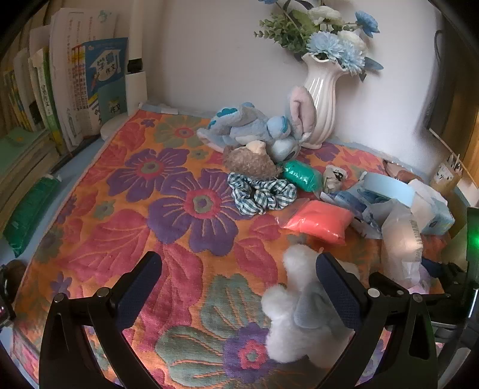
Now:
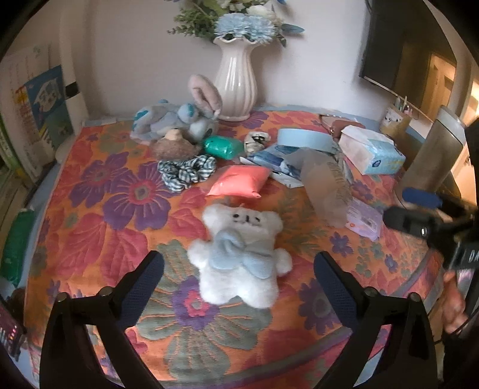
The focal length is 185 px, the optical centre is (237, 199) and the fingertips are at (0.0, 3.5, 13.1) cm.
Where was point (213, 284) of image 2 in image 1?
[289, 343]
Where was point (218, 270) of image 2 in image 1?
[300, 329]
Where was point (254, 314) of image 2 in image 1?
[310, 371]
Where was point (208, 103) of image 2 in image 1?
[301, 123]
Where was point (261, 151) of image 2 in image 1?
[343, 191]
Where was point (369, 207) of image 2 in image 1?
[424, 269]
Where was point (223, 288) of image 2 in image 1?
[299, 348]
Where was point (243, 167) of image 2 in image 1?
[328, 205]
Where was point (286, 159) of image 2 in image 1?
[370, 206]
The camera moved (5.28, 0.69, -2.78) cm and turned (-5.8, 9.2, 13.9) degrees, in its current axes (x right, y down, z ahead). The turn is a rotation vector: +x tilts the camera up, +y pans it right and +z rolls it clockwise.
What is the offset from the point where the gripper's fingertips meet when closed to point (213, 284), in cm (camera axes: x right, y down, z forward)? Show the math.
In image 1: (289, 343)
Lens distortion: too large to triangulate
Estimated depth ≈ 12.2 cm
Right of the camera ≈ -1.7 cm
Down from the camera ≈ 6.1 cm
Offset = (right, down, depth) - fingertips = (-1.7, 6.1, 12.2) - (0.0, 3.5, 13.1) = (-1.7, 2.6, -0.9) cm
Is that point where the fingertips would close? no
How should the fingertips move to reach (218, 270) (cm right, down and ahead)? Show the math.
In image 1: (300, 329)
Lens distortion: too large to triangulate
Estimated depth ≈ 12.5 cm
Right of the camera ≈ -1.3 cm
Down from the camera ≈ 5.1 cm
Offset = (right, down, depth) - fingertips = (-1.3, 5.1, 12.5) - (0.0, 3.5, 13.1) = (-1.3, 1.6, -0.6) cm
Is that point where the fingertips would close? maybe
